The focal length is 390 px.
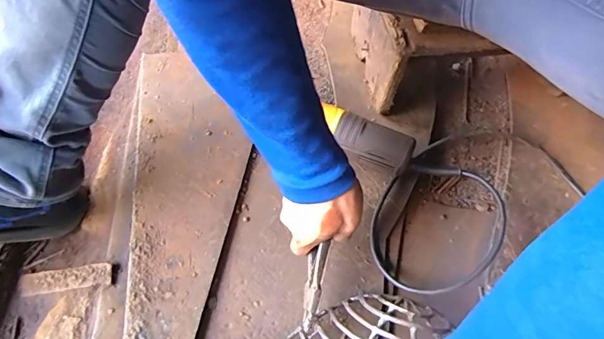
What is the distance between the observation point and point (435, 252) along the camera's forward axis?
50.3 centimetres

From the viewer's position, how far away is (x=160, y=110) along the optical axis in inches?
22.35

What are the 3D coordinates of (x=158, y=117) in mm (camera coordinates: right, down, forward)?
(-205, -74, 560)

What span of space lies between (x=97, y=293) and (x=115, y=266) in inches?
1.35

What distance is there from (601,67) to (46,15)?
0.451 meters

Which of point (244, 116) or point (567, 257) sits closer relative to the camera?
point (567, 257)

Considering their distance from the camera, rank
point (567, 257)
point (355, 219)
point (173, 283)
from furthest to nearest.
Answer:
1. point (173, 283)
2. point (355, 219)
3. point (567, 257)

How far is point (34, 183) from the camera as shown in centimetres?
41.1

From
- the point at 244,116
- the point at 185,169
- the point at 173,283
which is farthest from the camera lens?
the point at 185,169

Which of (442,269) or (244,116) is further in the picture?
(442,269)

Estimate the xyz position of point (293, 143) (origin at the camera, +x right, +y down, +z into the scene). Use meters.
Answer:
(-0.007, -0.022, 0.329)

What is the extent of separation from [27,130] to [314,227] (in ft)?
0.971

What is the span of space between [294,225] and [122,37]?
9.76 inches

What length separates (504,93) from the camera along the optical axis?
0.633 metres

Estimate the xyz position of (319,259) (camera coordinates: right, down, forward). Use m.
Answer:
(0.018, 0.093, 0.409)

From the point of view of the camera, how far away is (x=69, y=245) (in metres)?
0.514

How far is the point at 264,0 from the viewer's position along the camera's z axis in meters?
0.273

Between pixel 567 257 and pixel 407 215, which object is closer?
pixel 567 257

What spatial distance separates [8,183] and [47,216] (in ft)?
0.286

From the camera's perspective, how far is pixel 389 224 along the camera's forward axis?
50.5cm

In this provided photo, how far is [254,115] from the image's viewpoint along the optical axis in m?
0.320

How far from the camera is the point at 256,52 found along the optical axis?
281mm

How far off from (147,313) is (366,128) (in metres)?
0.337
